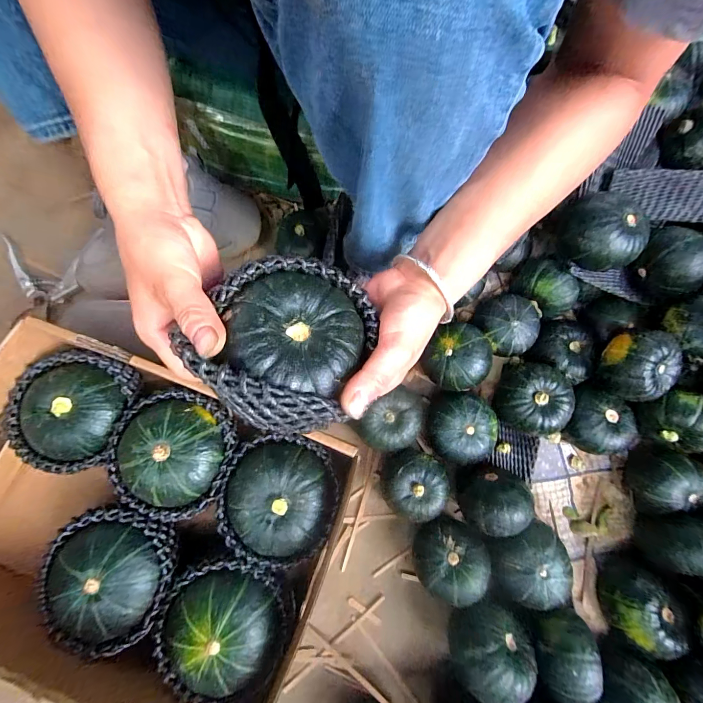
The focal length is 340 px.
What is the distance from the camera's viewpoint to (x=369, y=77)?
136mm

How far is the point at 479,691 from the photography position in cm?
35.5

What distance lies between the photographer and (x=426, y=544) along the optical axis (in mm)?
432

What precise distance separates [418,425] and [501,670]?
26.4 centimetres

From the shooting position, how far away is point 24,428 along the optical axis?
315 millimetres

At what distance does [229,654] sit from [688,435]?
561 mm

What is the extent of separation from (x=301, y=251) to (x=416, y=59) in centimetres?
37.1

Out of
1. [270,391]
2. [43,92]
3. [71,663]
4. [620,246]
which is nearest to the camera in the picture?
[270,391]

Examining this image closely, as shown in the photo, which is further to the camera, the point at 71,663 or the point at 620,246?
the point at 620,246

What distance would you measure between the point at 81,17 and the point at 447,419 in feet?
1.58

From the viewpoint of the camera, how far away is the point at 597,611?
0.43 meters

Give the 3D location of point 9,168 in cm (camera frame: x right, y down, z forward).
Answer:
(-56.8, -30.4, 56.4)

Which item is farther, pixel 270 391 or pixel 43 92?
pixel 43 92

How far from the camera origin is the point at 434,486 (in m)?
0.42

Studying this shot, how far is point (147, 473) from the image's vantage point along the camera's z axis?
0.997ft

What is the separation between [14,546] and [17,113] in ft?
1.48

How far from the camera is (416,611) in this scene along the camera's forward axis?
0.44 metres

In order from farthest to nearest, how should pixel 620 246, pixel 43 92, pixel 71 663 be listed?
1. pixel 620 246
2. pixel 43 92
3. pixel 71 663

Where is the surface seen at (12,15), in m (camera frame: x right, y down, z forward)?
(-0.286, -0.284, 0.287)

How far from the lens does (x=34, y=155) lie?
0.57m

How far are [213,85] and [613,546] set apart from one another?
2.541 ft

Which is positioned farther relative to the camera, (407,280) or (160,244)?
(407,280)

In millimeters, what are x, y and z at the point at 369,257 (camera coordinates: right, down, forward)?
(17, -86, 312)
